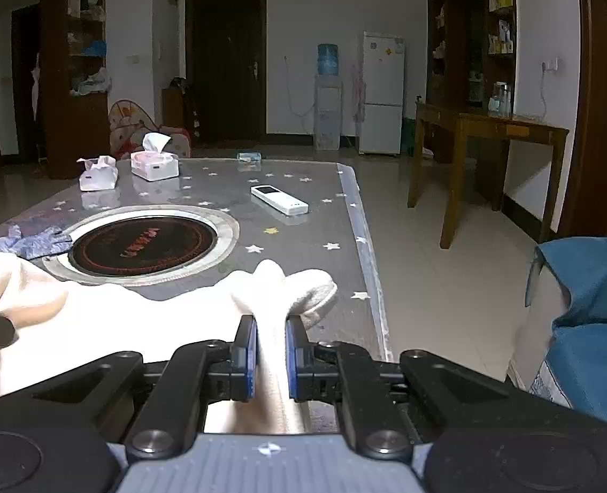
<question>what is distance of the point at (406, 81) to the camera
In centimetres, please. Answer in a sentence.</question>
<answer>From the viewpoint of this photo, the point at (406, 81) is 442.0 centimetres away.</answer>
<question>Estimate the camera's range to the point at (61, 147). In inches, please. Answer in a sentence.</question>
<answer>The depth of the point at (61, 147) is 129.9 inches.</answer>
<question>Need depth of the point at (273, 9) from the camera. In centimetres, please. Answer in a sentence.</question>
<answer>From where the picture was taken, the point at (273, 9) is about 421.6 centimetres away.</answer>
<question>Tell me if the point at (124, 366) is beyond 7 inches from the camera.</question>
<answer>No</answer>
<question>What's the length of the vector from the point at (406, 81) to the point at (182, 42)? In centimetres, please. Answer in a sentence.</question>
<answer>The vector from the point at (406, 81) to the point at (182, 42) has a length of 283.4 centimetres.</answer>
